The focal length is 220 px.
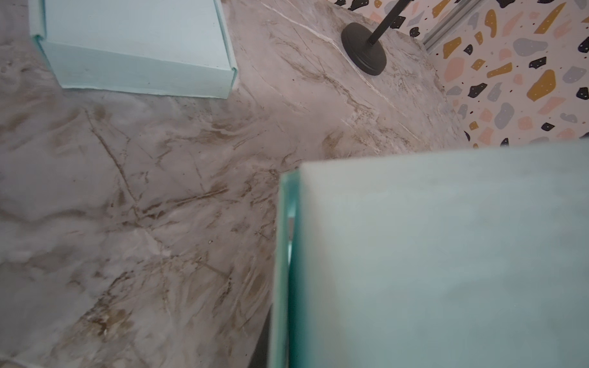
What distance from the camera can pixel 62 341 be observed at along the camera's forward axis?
140mm

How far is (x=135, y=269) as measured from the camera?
0.561 ft

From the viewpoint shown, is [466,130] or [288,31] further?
[466,130]

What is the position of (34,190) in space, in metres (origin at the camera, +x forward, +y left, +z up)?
(0.159, 0.195, -0.005)

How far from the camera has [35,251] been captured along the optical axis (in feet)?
0.49

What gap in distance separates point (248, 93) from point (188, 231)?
180 mm

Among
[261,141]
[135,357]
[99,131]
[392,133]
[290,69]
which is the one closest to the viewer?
[135,357]

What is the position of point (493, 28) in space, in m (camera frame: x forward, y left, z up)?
(0.606, -0.529, 0.386)

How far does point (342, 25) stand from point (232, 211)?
45.3 centimetres

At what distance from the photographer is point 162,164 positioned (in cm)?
20.8

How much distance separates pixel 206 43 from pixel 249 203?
164 mm

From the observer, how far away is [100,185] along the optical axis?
0.18m

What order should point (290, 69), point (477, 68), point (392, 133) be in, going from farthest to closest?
point (477, 68), point (392, 133), point (290, 69)

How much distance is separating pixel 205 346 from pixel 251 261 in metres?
0.07

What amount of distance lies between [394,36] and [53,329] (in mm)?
768

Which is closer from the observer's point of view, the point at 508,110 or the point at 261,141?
the point at 261,141

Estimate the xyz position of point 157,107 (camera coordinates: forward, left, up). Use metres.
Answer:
(0.225, 0.142, 0.073)

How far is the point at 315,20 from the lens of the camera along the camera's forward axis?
1.408ft

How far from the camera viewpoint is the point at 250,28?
1.091 feet

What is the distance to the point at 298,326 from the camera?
0.245 feet

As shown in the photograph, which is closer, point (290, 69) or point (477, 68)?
point (290, 69)

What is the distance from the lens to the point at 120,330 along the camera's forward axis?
155mm

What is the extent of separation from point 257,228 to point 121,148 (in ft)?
0.47
